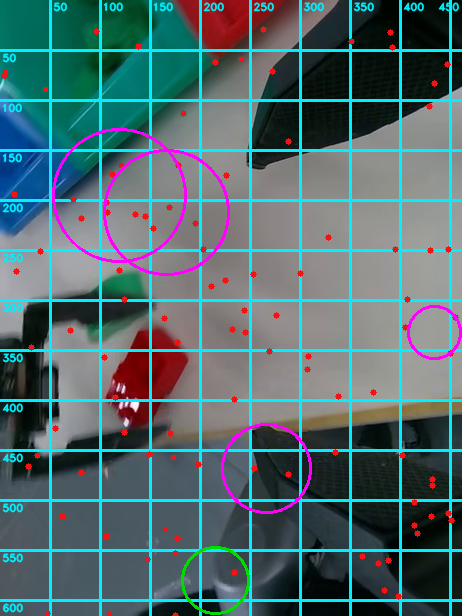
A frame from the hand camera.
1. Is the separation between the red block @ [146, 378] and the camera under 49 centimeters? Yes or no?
Yes.
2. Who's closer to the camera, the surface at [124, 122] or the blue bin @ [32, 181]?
surface at [124, 122]
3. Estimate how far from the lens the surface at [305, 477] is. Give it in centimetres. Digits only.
7.2
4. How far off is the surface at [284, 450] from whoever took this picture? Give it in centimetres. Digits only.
8.5
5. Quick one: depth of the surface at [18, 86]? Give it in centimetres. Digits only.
22.4
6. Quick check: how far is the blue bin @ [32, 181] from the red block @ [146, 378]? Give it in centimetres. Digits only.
16.0
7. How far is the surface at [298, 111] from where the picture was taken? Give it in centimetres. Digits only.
7.8
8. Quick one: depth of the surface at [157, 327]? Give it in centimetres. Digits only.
24.6
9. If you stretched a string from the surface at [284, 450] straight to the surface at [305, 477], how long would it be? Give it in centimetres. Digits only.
1.3
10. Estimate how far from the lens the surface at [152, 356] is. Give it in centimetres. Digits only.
22.7
